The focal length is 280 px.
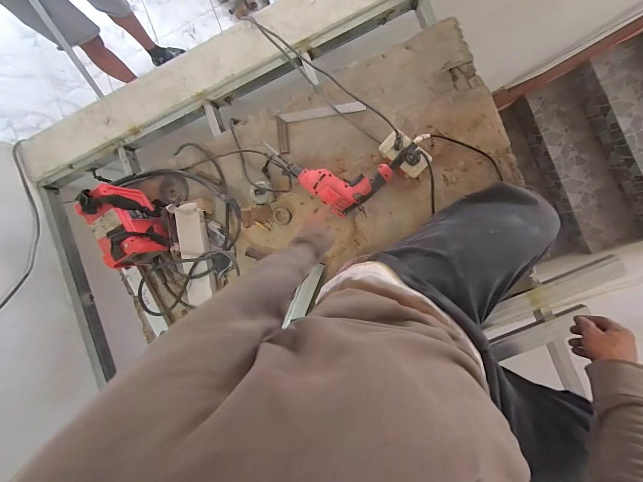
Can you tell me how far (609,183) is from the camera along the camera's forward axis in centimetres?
173.6

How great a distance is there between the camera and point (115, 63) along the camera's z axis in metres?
1.280

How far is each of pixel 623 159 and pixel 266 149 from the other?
2.134 metres

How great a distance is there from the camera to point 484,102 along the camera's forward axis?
680 millimetres

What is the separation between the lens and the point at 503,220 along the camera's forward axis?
48.2cm

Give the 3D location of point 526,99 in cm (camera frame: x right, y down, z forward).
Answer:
(136.2, -93.7, 186.2)

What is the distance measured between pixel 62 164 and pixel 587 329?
1.434 metres

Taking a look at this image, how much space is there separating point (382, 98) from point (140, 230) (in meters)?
0.701

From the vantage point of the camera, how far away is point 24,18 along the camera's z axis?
3.338 ft

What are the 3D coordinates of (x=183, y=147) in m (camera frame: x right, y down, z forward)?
(-0.397, -0.268, 0.809)

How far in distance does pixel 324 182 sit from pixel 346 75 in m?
0.298

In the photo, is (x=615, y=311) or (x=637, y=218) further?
(x=637, y=218)

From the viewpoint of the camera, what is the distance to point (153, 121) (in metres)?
0.826

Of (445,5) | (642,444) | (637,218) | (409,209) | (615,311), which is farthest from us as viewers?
(637,218)

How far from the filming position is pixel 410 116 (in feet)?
2.392

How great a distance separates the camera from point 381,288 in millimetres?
439

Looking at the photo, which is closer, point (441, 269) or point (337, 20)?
point (441, 269)

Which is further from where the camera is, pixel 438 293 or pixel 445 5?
pixel 445 5

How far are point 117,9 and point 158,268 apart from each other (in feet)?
3.812

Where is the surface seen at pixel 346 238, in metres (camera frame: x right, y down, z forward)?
(0.066, -0.008, 0.750)

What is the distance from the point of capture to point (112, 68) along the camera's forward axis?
4.180ft

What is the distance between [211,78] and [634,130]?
2.240 metres

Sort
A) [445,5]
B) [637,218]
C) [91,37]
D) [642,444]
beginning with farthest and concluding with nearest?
1. [637,218]
2. [445,5]
3. [91,37]
4. [642,444]
